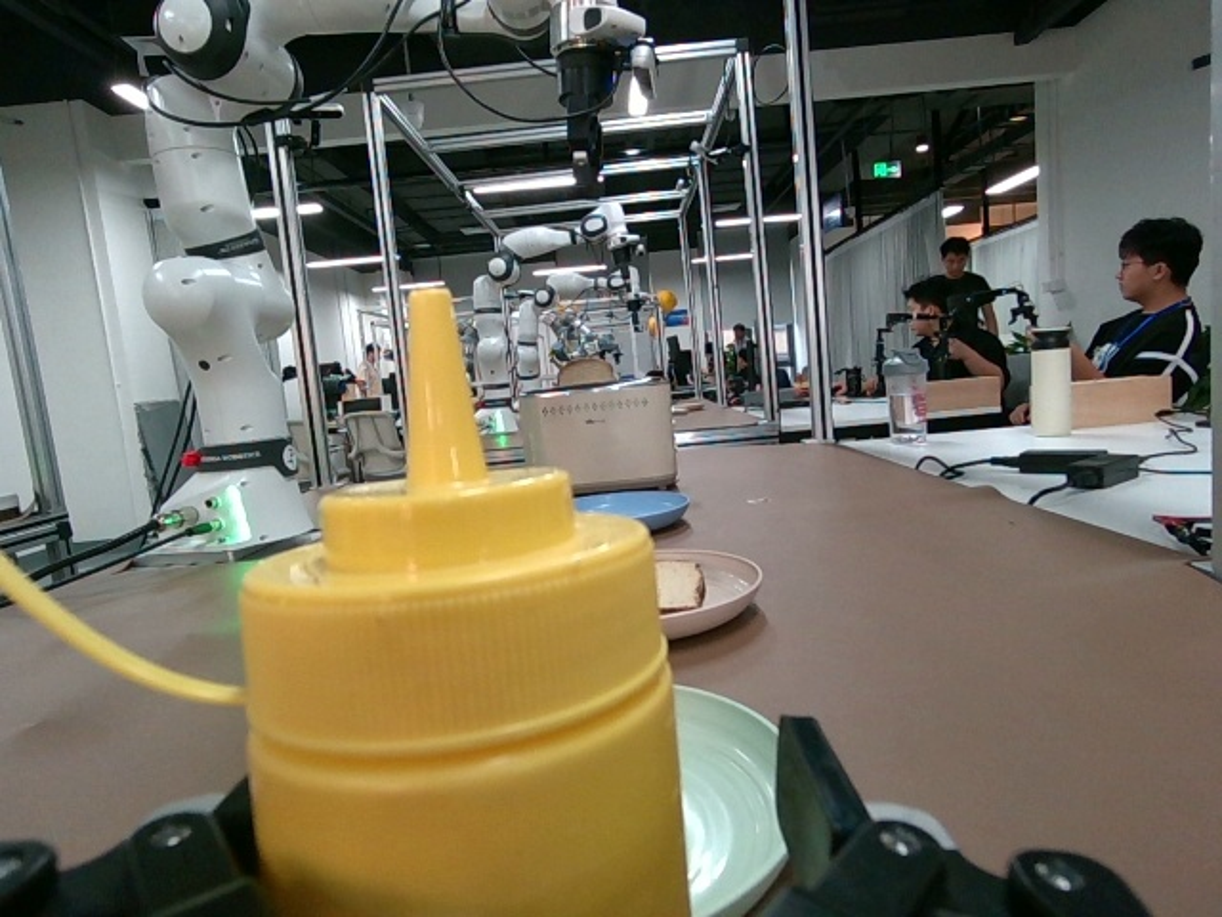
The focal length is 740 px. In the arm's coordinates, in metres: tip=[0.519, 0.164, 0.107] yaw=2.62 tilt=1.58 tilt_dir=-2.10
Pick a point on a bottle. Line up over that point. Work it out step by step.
Bottle: at (470, 707)
Where the gripper would land: below the picture
Error right in the picture ~ -0.003 m
Error up in the picture ~ -0.075 m, ignoring height (the point only appears above the landing spot because of the viewpoint)
Picture right, in the arm's axes = (cos(yaw), sin(yaw)) = (cos(2.62), sin(2.62)) = (-0.867, 0.498)
Picture up, in the arm's axes = (-sin(yaw), cos(yaw)) = (-0.498, -0.867)
Move = error right * picture right + error up * picture up = -0.003 * (-0.867, 0.498) + (-0.075) * (-0.498, -0.867) = (0.040, 0.064) m
Goal = tip + move = (0.519, 0.164) + (0.040, 0.064) = (0.559, 0.228) m
Length of the move = sqrt(0.040**2 + 0.064**2) = 0.075 m
Already lined up (within 0.02 m)? 0.075 >= 0.02, so no
